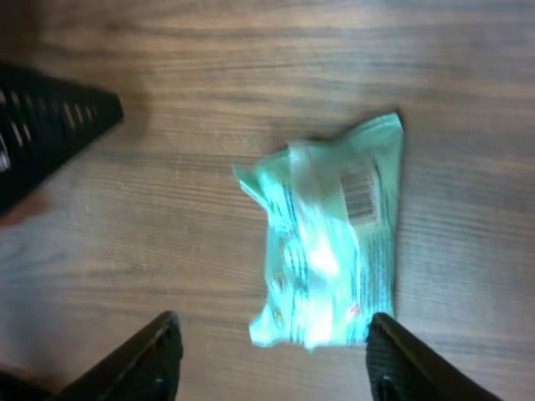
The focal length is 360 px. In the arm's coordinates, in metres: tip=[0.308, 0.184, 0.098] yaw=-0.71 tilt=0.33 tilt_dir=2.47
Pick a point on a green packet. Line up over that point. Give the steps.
Green packet: at (323, 185)
Going straight down, the gripper lands at: (329, 209)
Error right in the picture ≈ -0.004 m
Error up in the picture ≈ 0.009 m
Picture right, in the arm's axes = (cos(yaw), sin(yaw)) = (cos(-0.71), sin(-0.71)) = (0.758, -0.652)
Picture up, in the arm's axes = (-sin(yaw), cos(yaw)) = (0.652, 0.758)
Move = error right · picture right + error up · picture up = -0.004 · (0.758, -0.652) + 0.009 · (0.652, 0.758) = (0.003, 0.009) m
Target = tip + move = (0.308, 0.184) + (0.003, 0.009) = (0.311, 0.193) m
Distance to move = √(0.003² + 0.009²) = 0.009 m
Lined up to begin with (within 0.02 m)? 0.009 < 0.02, so yes
